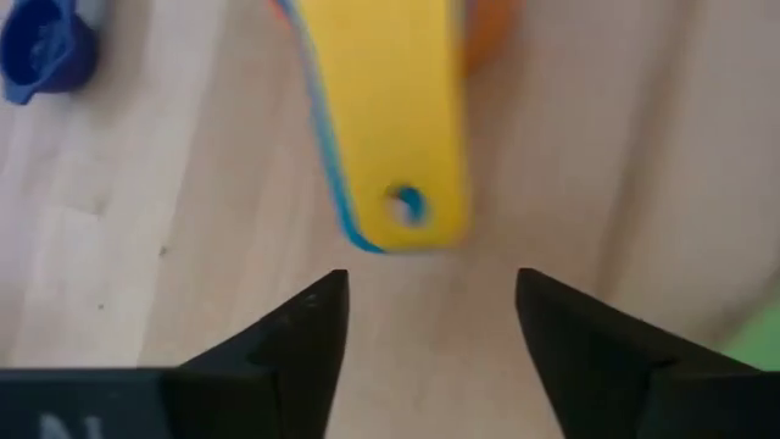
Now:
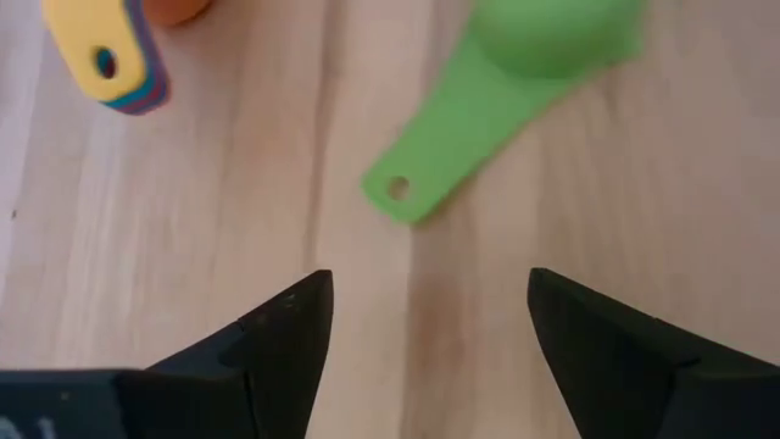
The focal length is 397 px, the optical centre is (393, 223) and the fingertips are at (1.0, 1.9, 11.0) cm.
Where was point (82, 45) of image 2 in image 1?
[378, 183]
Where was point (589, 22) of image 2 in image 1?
out of view
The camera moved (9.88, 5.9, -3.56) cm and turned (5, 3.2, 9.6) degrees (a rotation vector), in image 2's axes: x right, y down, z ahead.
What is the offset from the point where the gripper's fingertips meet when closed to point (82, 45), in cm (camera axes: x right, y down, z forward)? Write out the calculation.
Match in image 1: (378, 183)
Lens distortion: small
Corrected for the turn = (378, 183) rotated by (-5, -3.2, -9.6) degrees = (352, 222)
Shift in x = 352 - 82 = 270 px
Pixels from centre = 352 - 393 = -41 px
Depth = (focal length * move right - pixels from centre * move ahead) / shift = (397 * 9.88 - (-41) * (-3.56)) / 270 = (3922.36 - 145.96) / 270 = 3776.4 / 270 = 14.0 cm
Right of the camera ~ -11.1 cm
Down from the camera ~ -6.4 cm
Offset = (right, down, depth) - fingertips = (-11.1, -6.4, 14.0) - (1.0, 1.9, 11.0) = (-12.1, -8.3, 3.0) cm
If I closed now, would that point be between the fingertips? no
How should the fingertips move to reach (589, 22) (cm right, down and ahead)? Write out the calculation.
Match in image 1: out of view, so can't triangulate
Depth by eye ~ 12.6 cm
Right of the camera = (x - centre x) * depth / focal length = (589 - 393) * 12.6 / 397 = 6.2 cm
Down from the camera = (y - centre y) * depth / focal length = (22 - 223) * 12.6 / 397 = -6.4 cm
Offset = (right, down, depth) - fingertips = (6.2, -6.4, 12.6) - (1.0, 1.9, 11.0) = (5.2, -8.3, 1.6) cm
If I closed now, would that point be between the fingertips? no
